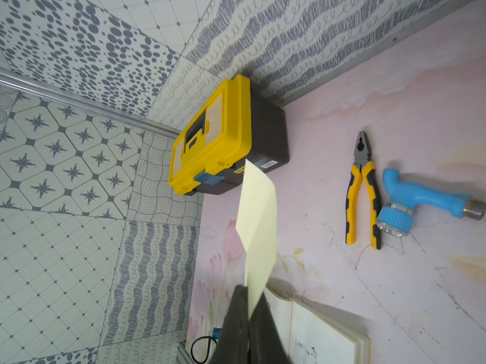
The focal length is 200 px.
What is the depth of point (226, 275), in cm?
60.1
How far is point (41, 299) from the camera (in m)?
0.563
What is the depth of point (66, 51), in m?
0.478
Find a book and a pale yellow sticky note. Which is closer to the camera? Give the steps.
Book: at (318, 340), depth ~ 33.5 cm
Pale yellow sticky note: at (257, 207), depth ~ 11.7 cm
Comparison: 11.7 < 33.5
Closer to the camera: pale yellow sticky note
